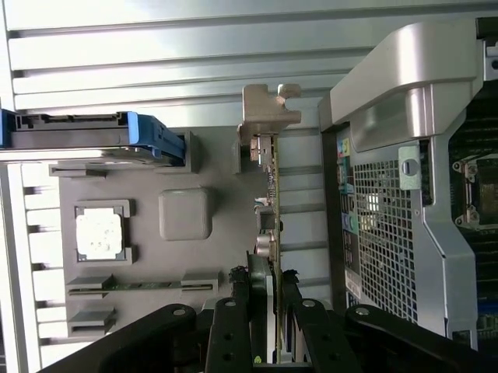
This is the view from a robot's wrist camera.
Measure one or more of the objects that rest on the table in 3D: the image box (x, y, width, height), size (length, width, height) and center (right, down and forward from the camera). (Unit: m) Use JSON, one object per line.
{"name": "silver computer case", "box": [320, 19, 173, 329], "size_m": [0.180, 0.049, 0.167], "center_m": [0.103, 0.006, 0.235]}

